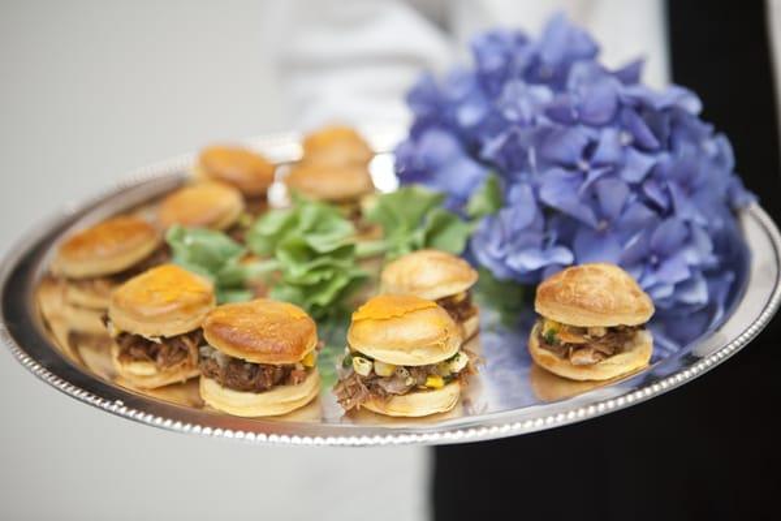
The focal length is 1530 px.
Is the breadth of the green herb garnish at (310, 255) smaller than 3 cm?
No.
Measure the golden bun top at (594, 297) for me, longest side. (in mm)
Approximately 51 mm.
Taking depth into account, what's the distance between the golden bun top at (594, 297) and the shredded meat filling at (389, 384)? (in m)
Approximately 0.098 m.
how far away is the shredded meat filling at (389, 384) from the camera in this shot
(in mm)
Approximately 654 mm.
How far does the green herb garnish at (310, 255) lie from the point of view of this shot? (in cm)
Approximately 76.9 cm.
